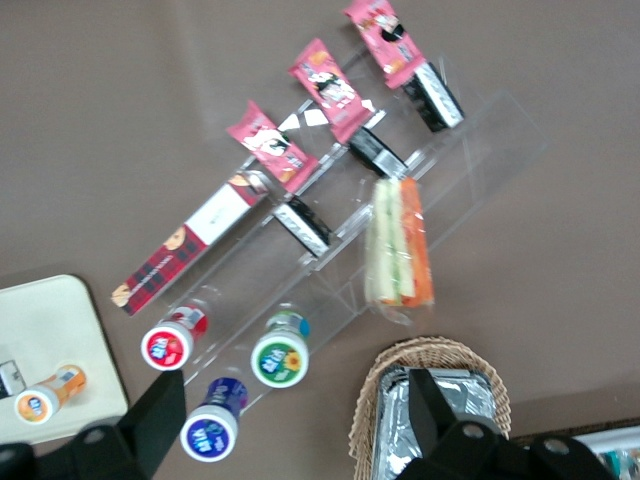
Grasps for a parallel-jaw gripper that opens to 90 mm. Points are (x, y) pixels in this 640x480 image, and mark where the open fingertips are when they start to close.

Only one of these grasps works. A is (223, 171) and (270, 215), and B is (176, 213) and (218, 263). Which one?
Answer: B

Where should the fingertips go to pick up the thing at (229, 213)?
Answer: [[176, 226], [208, 260]]

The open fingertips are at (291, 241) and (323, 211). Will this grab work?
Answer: Yes

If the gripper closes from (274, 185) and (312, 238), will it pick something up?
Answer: No

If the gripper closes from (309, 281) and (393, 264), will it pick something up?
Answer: No

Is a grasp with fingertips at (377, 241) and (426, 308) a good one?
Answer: No

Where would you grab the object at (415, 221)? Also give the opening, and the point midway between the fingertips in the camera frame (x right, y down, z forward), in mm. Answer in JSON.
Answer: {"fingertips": [[357, 269], [446, 280]], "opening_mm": 85, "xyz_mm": [74, 33, 366]}

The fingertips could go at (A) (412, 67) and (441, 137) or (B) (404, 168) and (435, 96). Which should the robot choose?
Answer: A

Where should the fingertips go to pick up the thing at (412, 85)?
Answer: [[407, 124], [451, 74]]

